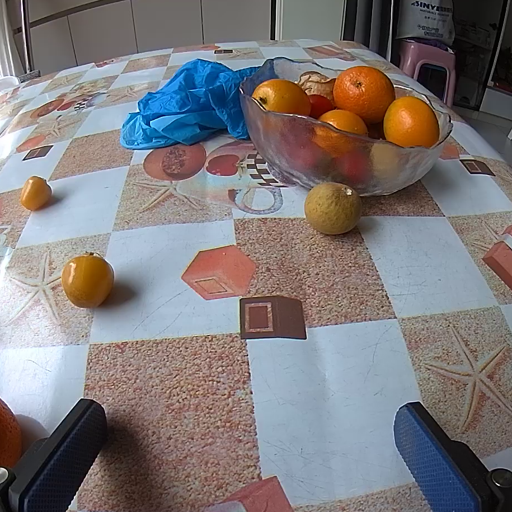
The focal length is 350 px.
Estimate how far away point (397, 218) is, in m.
0.181
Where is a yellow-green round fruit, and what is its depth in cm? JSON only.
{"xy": [332, 207], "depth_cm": 15.3}
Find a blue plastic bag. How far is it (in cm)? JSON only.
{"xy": [189, 103], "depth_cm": 21.1}
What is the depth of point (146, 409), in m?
0.118
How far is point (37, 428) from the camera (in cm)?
11.1
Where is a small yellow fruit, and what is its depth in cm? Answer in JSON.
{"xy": [87, 280], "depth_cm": 13.1}
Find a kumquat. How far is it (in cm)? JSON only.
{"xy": [35, 192], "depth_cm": 18.0}
